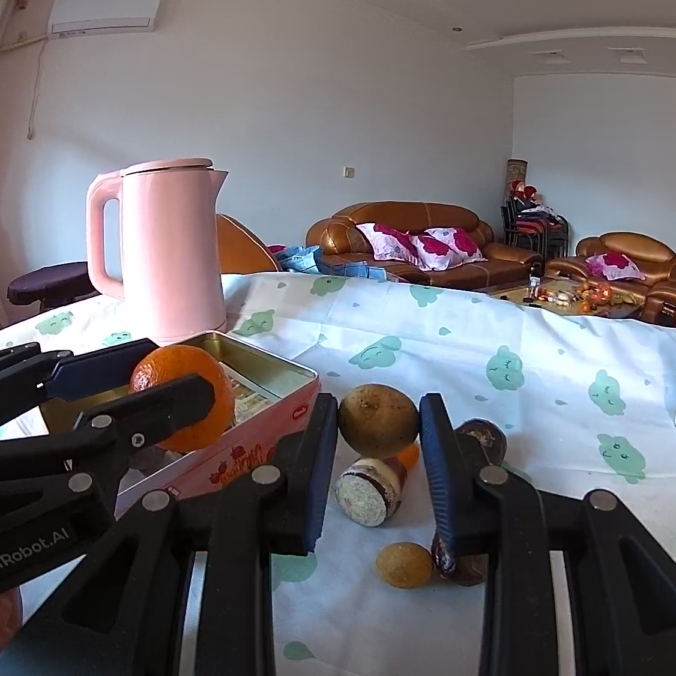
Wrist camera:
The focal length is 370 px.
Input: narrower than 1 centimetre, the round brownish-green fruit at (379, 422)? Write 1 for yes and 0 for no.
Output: 0
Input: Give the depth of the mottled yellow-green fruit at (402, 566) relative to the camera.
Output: 14.6 centimetres.
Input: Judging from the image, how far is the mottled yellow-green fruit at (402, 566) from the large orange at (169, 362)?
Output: 14.2 centimetres.
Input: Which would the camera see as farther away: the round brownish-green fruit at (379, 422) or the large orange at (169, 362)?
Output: The large orange.
